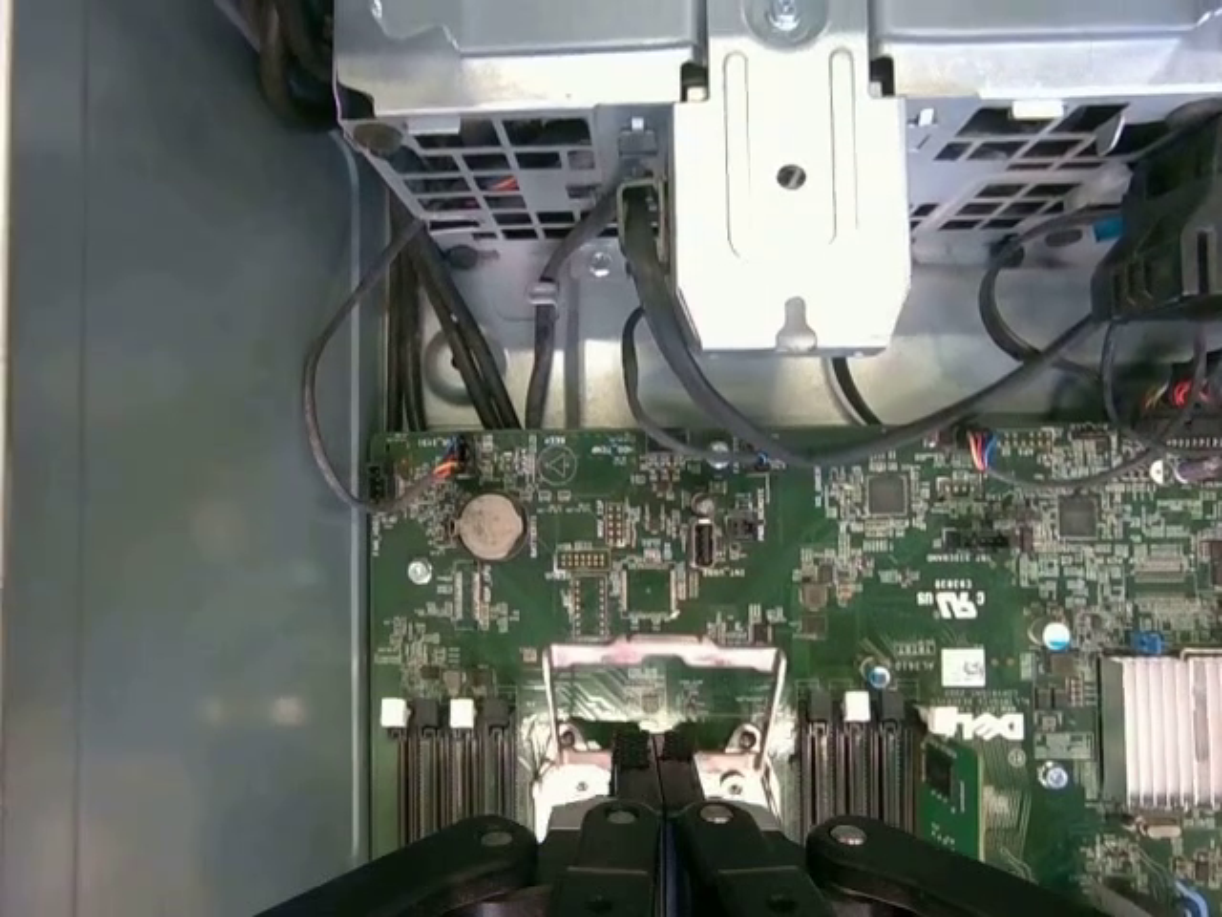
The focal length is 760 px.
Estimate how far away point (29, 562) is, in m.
0.098
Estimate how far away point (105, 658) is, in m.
0.116
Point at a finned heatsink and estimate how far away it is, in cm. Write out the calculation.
Position in the image: (1159, 702)
Edges: (1160, 660), (1160, 809)
Apparent span = 809 - 660 = 149 px
Physical span ≈ 4.4 cm
Depth = focal length * physical span / apparent span = 760 * 4.4 / 149 = 22.4 cm
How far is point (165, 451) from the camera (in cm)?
13.5
